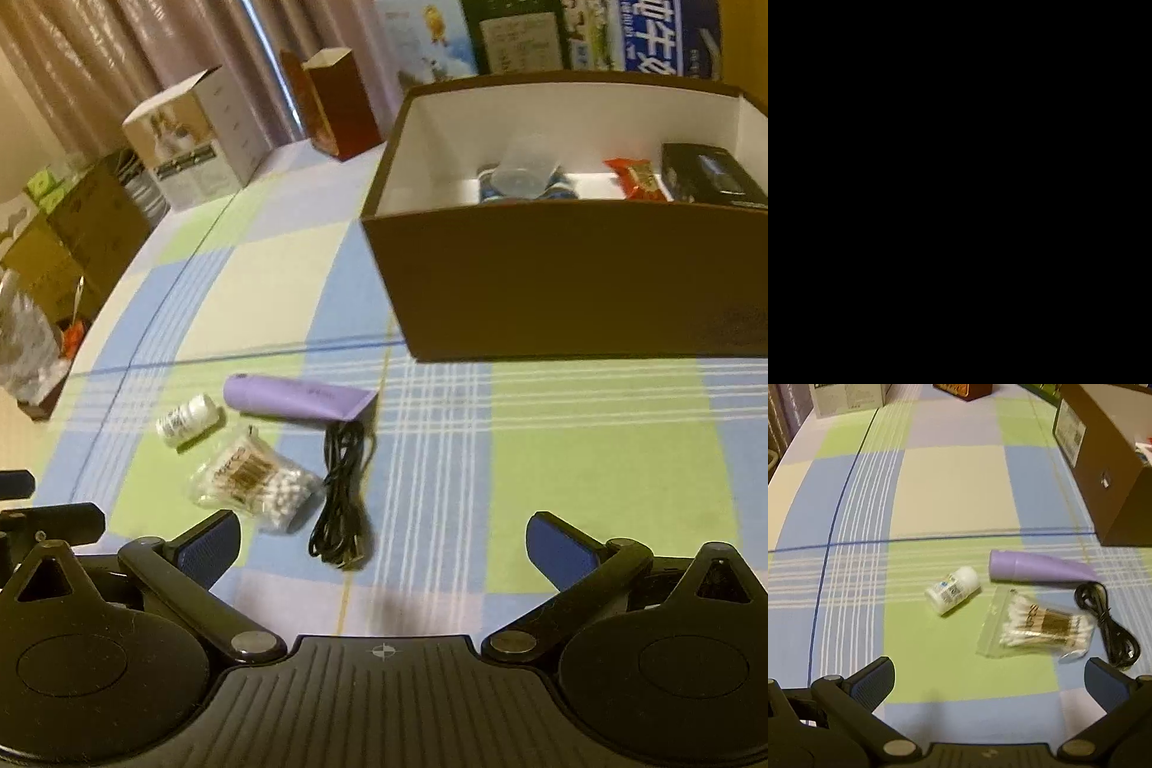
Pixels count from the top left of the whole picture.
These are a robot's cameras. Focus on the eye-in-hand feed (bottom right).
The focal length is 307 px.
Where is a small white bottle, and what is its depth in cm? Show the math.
Location: (952, 589)
Edges: (932, 603), (976, 574)
Apparent span = √((976 - 932)² + (603 - 574)²) = 53 px
True span ≈ 4.9 cm
Depth = focal length × true span / apparent span = 307 × 4.9 / 53 = 28.4 cm
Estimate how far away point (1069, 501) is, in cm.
37.4
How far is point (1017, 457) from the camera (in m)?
0.41
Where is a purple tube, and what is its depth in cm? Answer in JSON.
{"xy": [1039, 569], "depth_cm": 29.1}
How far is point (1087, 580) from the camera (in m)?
0.30
